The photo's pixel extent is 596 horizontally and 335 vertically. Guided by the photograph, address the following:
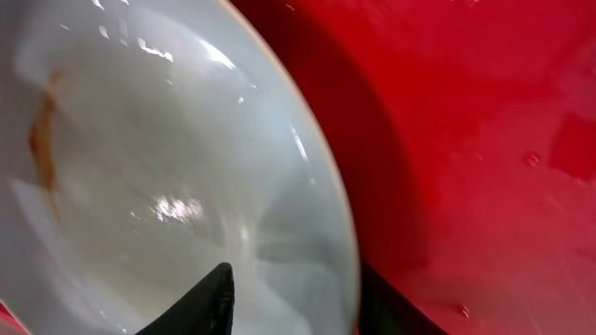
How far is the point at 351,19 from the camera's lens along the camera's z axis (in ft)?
0.247

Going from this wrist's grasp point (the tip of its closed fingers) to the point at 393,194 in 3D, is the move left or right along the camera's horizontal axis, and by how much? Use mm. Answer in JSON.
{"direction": "right", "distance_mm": 28}

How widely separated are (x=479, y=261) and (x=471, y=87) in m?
0.047

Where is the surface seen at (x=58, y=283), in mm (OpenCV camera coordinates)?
(-118, 58, 149)

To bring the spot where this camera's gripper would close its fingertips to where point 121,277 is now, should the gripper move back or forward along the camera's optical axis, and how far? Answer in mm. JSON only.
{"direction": "forward", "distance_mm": 40}

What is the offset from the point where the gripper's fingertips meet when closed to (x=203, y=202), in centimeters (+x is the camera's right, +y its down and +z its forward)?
(-3.2, -2.2, 1.0)

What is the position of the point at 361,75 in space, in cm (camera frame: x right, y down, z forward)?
(1.7, -2.4, 7.8)

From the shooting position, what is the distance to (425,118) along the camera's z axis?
0.076 metres

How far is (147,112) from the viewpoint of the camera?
102 millimetres

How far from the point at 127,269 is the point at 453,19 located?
0.150 m

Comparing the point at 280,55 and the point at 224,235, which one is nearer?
the point at 280,55

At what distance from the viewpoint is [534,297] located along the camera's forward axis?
8.0 cm

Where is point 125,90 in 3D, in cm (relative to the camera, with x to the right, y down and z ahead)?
(-5.8, -2.6, 10.3)

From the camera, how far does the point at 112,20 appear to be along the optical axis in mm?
96

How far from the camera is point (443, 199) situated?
80 mm

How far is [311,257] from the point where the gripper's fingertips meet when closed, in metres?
0.008

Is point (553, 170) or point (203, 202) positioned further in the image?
point (203, 202)

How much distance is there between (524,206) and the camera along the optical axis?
0.074 m

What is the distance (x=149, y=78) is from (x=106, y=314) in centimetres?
12.1

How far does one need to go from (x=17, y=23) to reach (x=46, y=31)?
0.014 m

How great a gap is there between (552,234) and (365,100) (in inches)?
2.25

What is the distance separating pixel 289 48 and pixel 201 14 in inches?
1.06

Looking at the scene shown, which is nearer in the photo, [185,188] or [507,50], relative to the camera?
[507,50]

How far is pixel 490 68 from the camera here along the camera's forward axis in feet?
0.225

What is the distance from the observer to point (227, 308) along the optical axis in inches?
3.46
